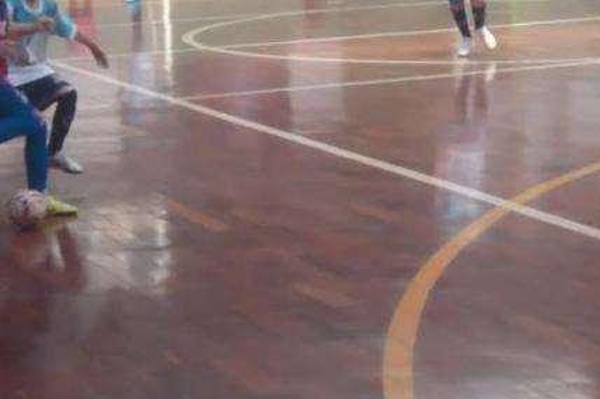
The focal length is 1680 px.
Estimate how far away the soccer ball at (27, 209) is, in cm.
925.0
